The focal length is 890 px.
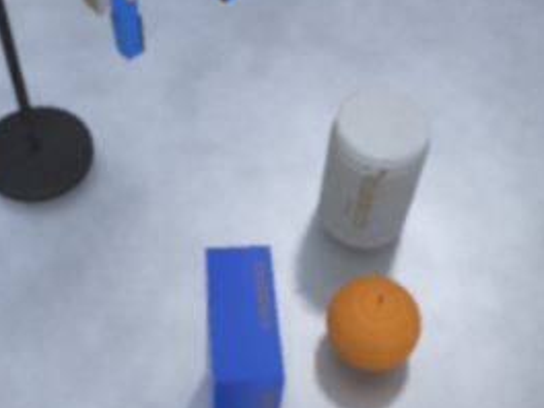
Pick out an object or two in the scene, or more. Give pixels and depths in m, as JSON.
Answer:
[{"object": "jar", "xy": [371, 167], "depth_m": 0.642}, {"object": "box", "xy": [244, 357], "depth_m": 0.480}]

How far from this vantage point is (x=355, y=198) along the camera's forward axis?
671 mm

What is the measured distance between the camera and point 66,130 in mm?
762

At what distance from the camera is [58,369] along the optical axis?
654 millimetres

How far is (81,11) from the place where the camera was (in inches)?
34.07

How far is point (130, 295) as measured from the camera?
0.692m
